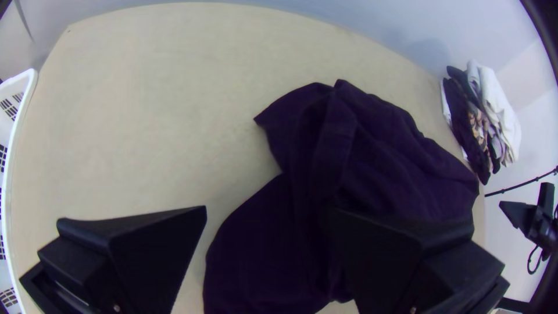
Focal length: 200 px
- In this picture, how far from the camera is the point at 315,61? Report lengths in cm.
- 27.0 centimetres or so.
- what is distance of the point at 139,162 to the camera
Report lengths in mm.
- Depth: 175 millimetres.
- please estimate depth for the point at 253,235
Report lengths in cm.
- The camera is 16.1 centimetres from the point at 253,235.
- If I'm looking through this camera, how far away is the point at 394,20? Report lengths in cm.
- Estimated at 37.1 centimetres.
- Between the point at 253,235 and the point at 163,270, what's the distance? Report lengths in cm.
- About 10.5 centimetres, straight-line.
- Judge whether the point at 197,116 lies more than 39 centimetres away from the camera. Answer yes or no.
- no
